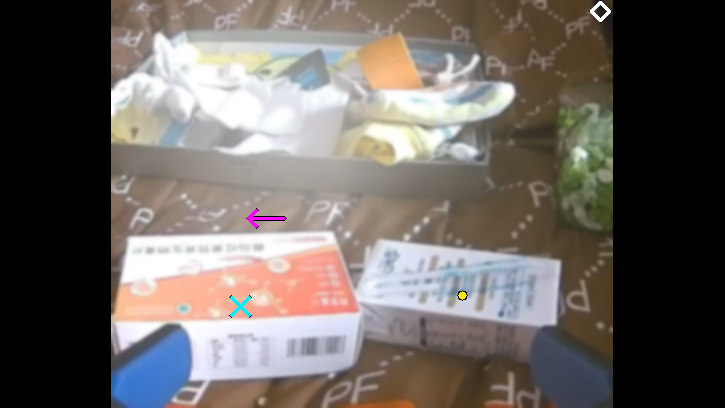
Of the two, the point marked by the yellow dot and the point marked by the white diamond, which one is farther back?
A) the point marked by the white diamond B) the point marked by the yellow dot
A
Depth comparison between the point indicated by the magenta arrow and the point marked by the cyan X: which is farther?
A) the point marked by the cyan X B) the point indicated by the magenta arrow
B
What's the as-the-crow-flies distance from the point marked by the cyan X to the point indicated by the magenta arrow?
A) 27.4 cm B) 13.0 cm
B
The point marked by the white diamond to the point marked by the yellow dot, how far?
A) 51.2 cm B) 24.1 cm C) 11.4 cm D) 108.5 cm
A
